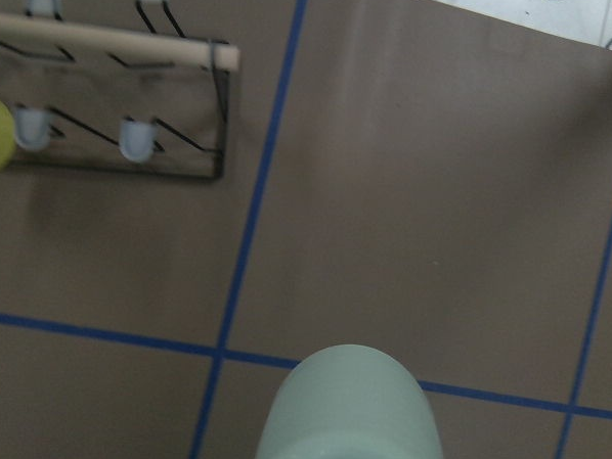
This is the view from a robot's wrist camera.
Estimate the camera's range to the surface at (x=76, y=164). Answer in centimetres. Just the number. 45.1
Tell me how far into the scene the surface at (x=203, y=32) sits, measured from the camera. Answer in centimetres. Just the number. 46.5
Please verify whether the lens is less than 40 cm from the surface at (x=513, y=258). No.
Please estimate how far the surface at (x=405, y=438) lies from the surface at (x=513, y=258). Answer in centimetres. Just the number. 39.8
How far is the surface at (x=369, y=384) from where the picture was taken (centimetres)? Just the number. 16.9
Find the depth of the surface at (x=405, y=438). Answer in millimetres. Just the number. 149
